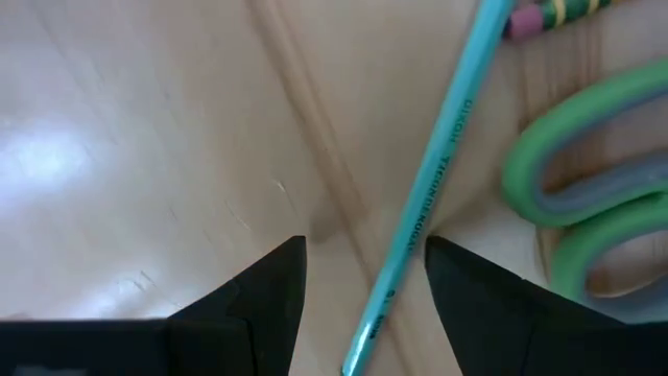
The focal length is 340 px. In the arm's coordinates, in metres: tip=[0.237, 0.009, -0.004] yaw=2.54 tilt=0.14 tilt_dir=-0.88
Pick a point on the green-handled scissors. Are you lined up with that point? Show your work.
Green-handled scissors: pixel (585, 157)
Going straight down, the gripper lands at: (368, 250)
Error right in the picture ~ 0.058 m
Error up in the picture ~ 0.032 m
Picture right, in the arm's axes = (cos(yaw), sin(yaw)) = (cos(2.54), sin(2.54)) = (-0.824, 0.566)
Picture up, in the arm's axes = (-sin(yaw), cos(yaw)) = (-0.566, -0.824)
Move = error right * picture right + error up * picture up = 0.058 * (-0.824, 0.566) + 0.032 * (-0.566, -0.824) = (-0.066, 0.006) m
Goal = tip + move = (0.237, 0.009) + (-0.066, 0.006) = (0.171, 0.015) m
Length of the move = sqrt((-0.066)**2 + 0.006**2) = 0.066 m
Lined up (within 0.02 m)? 0.066 >= 0.02, so no
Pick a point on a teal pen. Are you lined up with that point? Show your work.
Teal pen: pixel (438, 157)
Going straight down, the gripper lands at: (368, 250)
Error right in the picture ~ 0.020 m
Error up in the picture ~ 0.032 m
Picture right, in the arm's axes = (cos(yaw), sin(yaw)) = (cos(2.54), sin(2.54)) = (-0.824, 0.566)
Picture up, in the arm's axes = (-sin(yaw), cos(yaw)) = (-0.566, -0.824)
Move = error right * picture right + error up * picture up = 0.020 * (-0.824, 0.566) + 0.032 * (-0.566, -0.824) = (-0.035, -0.015) m
Goal = tip + move = (0.237, 0.009) + (-0.035, -0.015) = (0.202, -0.006) m
Length of the move = sqrt((-0.035)**2 + (-0.015)**2) = 0.038 m
Lined up (within 0.02 m)? 0.038 >= 0.02, so no
